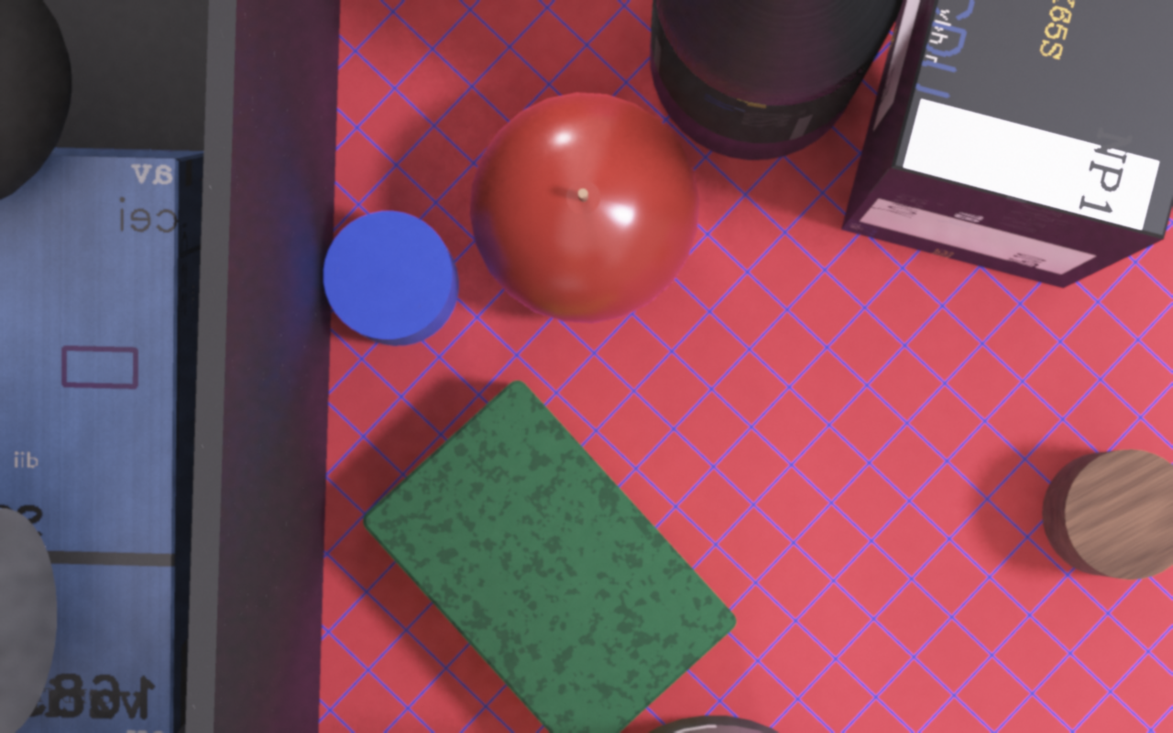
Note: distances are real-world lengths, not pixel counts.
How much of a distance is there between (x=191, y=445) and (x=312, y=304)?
5.0cm

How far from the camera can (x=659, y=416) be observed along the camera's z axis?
835mm

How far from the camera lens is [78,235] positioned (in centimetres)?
75.5

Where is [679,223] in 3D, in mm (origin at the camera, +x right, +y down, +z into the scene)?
(25, -38, 792)

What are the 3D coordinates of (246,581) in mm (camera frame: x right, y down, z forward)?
(-76, 48, 662)

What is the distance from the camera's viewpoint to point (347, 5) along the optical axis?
84.2 centimetres

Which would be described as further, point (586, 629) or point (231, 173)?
point (586, 629)

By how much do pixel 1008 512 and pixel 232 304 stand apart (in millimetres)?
289

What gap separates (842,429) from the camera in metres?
0.835

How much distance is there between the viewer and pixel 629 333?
836 millimetres

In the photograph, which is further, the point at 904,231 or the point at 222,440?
the point at 904,231

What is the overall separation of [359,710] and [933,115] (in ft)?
0.851

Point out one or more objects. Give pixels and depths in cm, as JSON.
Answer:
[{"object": "cylinder", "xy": [391, 278], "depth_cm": 80.2}]

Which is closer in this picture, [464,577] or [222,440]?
[222,440]

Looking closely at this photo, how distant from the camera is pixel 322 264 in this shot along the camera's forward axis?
809mm

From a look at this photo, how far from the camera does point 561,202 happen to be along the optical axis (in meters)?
0.781

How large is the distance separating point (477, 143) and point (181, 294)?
114 millimetres

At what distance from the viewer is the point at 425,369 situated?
0.837 m
